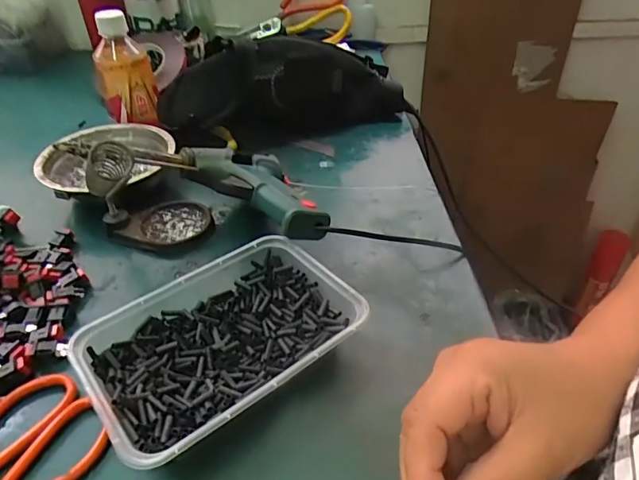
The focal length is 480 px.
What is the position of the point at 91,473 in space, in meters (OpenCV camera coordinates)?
(-0.127, 0.130, 0.267)

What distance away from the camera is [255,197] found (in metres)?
0.40

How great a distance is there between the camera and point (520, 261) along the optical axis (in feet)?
3.35

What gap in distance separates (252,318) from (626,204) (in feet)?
2.98

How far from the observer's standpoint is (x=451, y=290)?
1.217 feet

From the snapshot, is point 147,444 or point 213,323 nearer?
point 147,444

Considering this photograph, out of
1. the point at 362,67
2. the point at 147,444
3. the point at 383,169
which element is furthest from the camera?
the point at 362,67

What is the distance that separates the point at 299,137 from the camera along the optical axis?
558mm

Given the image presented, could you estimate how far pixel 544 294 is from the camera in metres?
1.06

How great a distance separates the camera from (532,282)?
1.05 metres

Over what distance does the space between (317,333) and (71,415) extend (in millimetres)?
158

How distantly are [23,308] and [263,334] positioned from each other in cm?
17.8

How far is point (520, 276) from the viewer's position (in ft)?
3.41

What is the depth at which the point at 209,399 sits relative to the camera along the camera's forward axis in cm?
27.2

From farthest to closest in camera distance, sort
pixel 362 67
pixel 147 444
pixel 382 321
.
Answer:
pixel 362 67 > pixel 382 321 > pixel 147 444

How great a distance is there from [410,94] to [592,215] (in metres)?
0.46

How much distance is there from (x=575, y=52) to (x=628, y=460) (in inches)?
29.11

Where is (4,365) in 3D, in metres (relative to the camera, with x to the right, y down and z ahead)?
(-0.205, 0.082, 0.311)

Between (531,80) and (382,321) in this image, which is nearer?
(382,321)

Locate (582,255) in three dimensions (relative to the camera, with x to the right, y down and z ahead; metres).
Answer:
(0.561, 0.033, 1.015)

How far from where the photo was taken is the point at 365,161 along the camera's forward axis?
1.690 ft

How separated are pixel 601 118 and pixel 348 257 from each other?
0.68 m

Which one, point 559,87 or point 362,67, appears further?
point 559,87
